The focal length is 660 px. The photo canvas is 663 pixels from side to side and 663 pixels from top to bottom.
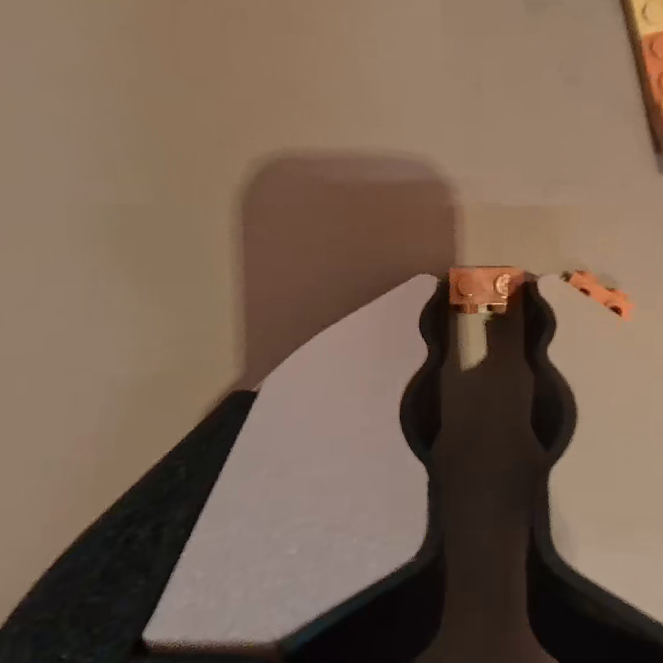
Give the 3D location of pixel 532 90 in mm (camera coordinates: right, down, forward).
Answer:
(48, -56, 148)

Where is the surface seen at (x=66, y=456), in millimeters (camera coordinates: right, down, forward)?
(-54, 28, 164)

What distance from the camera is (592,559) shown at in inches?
2.63

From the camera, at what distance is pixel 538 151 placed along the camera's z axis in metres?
0.147

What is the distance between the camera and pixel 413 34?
0.153 metres

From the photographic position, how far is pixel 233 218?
0.522ft

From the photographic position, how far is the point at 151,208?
0.533 feet

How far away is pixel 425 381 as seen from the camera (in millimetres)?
98

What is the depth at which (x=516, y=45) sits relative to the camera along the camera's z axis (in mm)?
149

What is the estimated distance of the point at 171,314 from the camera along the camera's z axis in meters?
0.161

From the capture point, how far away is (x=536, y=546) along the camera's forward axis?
2.77 inches

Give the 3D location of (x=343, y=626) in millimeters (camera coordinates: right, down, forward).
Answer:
(2, 29, 67)
